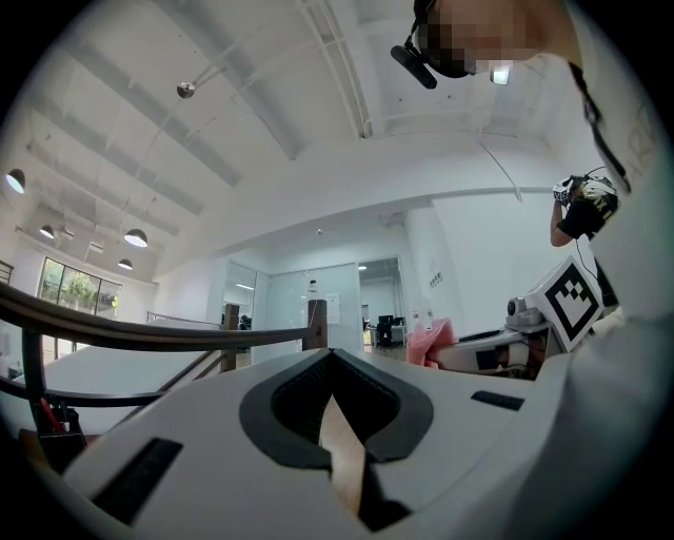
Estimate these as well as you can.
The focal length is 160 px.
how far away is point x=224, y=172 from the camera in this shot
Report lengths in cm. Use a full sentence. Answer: Along the camera's viewing axis, point x=224, y=172 is 258.0 cm out.
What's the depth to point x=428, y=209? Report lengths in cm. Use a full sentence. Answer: The range from the camera to point x=428, y=209 is 165.9 cm.
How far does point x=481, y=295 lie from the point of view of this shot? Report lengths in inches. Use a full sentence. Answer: The distance between the lens and point x=481, y=295 is 41.8 in.
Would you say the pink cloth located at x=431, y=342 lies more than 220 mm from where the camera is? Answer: No.
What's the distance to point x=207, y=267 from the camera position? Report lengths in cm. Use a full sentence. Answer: The distance between the lens and point x=207, y=267 is 279.1 cm.
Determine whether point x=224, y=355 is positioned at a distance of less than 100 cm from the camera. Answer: No.
